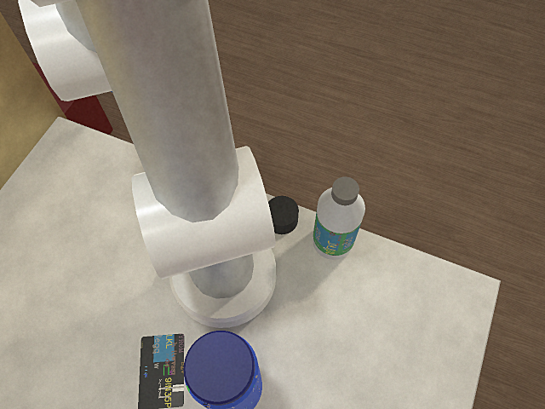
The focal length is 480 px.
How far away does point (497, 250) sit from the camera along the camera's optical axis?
1355mm

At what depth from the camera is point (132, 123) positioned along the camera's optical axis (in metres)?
0.346

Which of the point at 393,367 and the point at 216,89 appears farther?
the point at 393,367

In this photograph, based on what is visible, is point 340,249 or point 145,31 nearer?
point 145,31

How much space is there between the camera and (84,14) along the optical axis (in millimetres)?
286

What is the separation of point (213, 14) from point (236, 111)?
47.0 cm

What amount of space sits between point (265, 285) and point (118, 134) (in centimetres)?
112.3

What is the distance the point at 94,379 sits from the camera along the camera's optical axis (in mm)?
587

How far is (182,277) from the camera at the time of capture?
609mm

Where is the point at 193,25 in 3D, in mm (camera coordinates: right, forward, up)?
(-49, 298, 110)

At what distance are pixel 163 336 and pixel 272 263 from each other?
0.166 metres

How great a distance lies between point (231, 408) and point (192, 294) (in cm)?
17.4

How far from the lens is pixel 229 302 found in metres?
0.593

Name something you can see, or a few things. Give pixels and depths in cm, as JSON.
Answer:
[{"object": "card", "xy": [161, 371], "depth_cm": 58.9}, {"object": "jar", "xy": [223, 371], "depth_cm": 44.6}]

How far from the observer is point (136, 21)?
0.909ft

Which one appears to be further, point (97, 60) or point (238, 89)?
point (238, 89)

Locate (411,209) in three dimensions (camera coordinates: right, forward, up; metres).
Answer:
(0.409, 1.420, -0.014)

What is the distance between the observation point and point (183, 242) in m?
0.425
